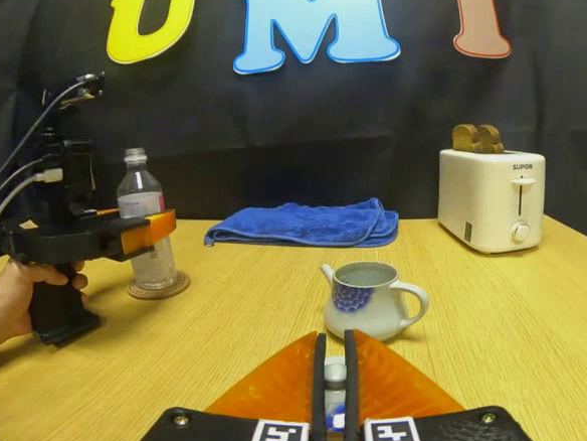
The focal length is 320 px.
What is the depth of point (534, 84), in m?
0.603
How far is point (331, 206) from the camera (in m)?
0.688
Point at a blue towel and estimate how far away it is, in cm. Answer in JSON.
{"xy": [291, 225], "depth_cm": 56.3}
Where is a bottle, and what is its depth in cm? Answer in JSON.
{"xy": [140, 194], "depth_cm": 33.2}
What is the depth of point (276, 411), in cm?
7.6
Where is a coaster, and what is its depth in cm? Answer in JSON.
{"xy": [180, 285], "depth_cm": 36.9}
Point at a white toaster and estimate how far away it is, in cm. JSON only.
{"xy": [493, 181], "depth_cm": 41.6}
